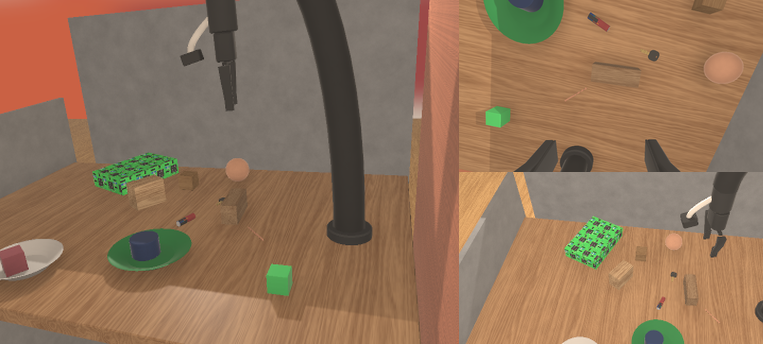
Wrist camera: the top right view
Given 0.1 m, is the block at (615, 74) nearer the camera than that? no
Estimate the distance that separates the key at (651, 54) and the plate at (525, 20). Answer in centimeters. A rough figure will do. around 29 cm
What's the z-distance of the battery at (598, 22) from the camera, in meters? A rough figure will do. around 0.32 m
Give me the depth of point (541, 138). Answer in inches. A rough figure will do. around 16 in
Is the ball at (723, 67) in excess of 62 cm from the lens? no
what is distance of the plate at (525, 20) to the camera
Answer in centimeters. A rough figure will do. around 33 cm
